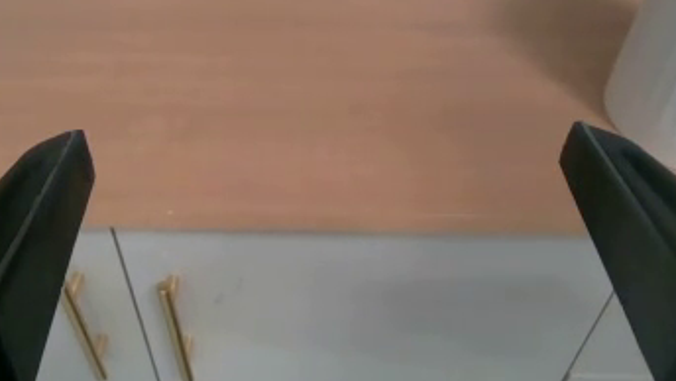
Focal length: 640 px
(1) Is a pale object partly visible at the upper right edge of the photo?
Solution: Yes, a pale object is partly visible there.
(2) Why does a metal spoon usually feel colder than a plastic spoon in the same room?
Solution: Metal conducts heat away from the skin more quickly than plastic does.
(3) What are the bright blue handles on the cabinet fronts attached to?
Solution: The handles are gold-coloured, not blue.
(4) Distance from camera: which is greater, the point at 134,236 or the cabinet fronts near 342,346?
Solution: cabinet fronts near 342,346
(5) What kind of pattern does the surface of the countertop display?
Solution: Woodgrain
